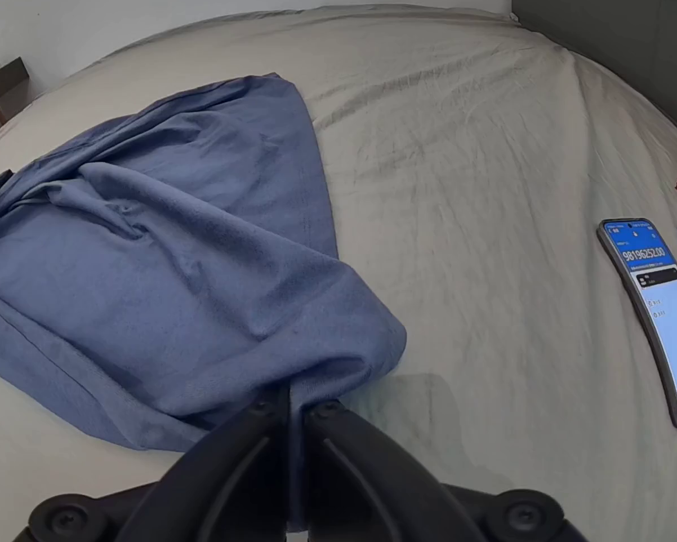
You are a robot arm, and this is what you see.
Depth ordering question: the point at (377, 422) in front of the point at (530, 136) relative to the camera? Yes
Depth ordering question: the point at (332, 111) in front of the point at (293, 365) relative to the camera? No
Depth ordering question: the point at (539, 404) in front of the point at (88, 173) relative to the camera? Yes
Tell me the distance from the viewpoint to the point at (497, 192). 22.6cm
Checking: how far is the point at (293, 365) from the point at (88, 173)? 30.9cm
Estimate the distance that separates the point at (530, 136) and the point at (539, 404). 26.5cm
If I drew a straight line from the point at (497, 192) to the point at (377, 422), how long would it be? 18.8cm
